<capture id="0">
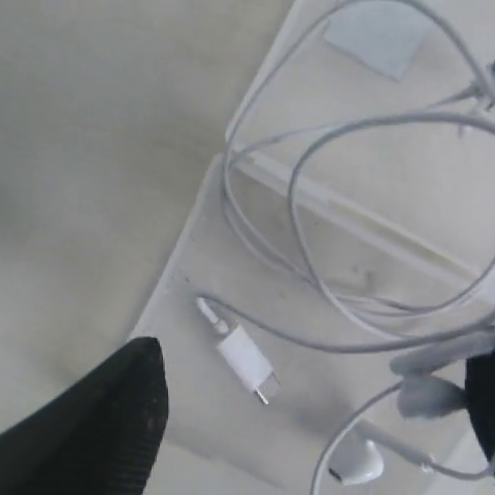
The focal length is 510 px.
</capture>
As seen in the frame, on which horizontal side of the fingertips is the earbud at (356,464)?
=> Right.
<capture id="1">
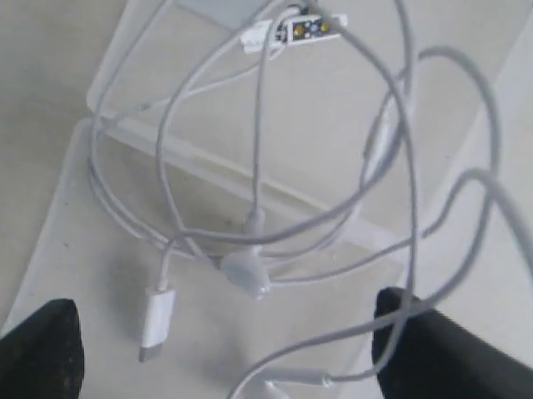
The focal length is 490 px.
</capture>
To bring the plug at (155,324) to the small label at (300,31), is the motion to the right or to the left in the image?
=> Right.
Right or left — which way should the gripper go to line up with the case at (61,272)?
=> Left.
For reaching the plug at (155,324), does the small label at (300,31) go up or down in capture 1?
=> Down.
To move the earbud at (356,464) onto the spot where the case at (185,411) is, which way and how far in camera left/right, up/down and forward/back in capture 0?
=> 0.054 metres to the left, 0.017 metres up and 0.000 metres forward.
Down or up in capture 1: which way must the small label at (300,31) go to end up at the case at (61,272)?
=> Down.
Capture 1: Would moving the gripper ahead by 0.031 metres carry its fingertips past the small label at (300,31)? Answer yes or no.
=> No.
